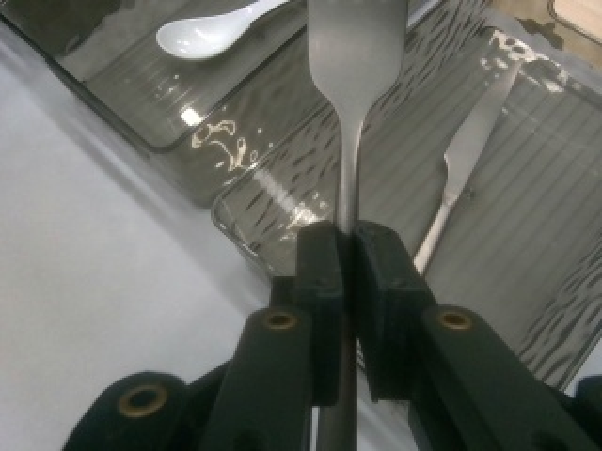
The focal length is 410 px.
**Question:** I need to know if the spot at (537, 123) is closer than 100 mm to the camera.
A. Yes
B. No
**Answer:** B.

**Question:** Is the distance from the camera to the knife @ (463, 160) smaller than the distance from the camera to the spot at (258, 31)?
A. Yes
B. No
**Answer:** A.

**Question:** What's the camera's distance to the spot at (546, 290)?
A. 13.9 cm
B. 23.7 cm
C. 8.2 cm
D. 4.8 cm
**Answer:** B.

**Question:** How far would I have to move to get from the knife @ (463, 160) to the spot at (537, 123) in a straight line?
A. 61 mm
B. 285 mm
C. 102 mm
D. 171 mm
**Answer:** A.

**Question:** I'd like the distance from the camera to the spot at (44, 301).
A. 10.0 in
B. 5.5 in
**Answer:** A.

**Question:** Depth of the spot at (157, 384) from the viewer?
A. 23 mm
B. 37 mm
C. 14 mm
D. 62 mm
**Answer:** D.

